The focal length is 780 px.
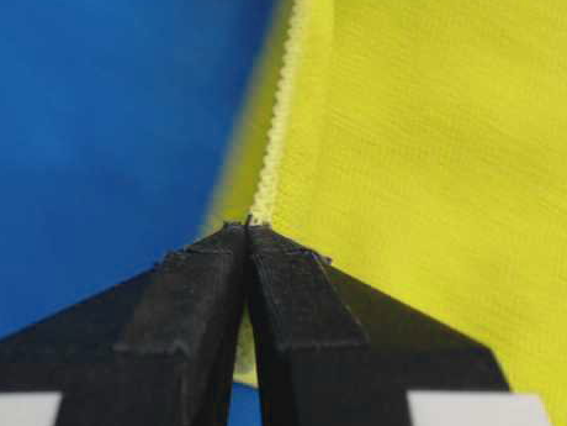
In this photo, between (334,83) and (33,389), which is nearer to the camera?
(33,389)

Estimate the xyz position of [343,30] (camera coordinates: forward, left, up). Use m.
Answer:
(0.205, -0.015, 0.047)

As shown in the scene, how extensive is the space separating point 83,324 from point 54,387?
16 millimetres

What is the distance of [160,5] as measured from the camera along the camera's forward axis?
224 mm

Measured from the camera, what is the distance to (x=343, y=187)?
194 mm

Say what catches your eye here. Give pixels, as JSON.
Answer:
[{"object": "pale stitched hem", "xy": [286, 101]}]

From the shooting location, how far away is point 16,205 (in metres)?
0.208

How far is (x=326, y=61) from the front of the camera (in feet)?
0.658

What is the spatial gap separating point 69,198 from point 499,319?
0.374 ft

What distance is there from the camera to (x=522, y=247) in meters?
0.193

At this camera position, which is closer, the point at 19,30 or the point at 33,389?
the point at 33,389

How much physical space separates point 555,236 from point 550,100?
3.4 cm

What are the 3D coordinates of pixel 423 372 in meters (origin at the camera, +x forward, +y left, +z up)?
(0.076, -0.013, -0.015)

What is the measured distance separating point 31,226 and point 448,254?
0.108m

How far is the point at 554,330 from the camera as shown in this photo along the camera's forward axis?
0.189 m

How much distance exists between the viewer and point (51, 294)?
199mm

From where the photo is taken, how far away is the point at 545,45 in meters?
0.203
